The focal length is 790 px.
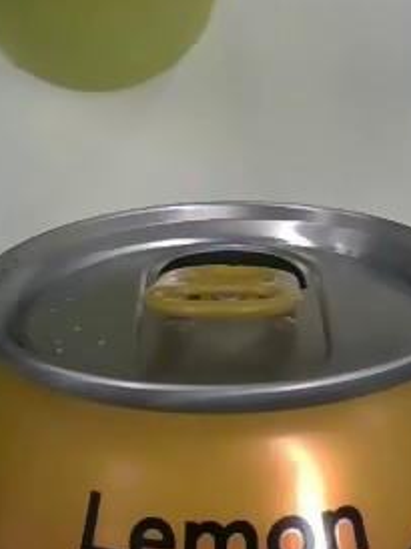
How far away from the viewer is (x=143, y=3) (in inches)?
14.88

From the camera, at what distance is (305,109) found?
532 mm

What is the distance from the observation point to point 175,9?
1.366 ft

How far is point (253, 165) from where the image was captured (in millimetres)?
523

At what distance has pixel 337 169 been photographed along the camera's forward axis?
0.526 metres

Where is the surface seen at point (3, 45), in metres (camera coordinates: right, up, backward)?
(-0.122, 0.138, -0.486)

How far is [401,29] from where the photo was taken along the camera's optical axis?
54.6 centimetres

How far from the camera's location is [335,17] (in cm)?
54.4

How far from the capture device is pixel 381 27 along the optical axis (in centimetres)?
54.5

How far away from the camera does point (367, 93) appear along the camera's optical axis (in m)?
0.536
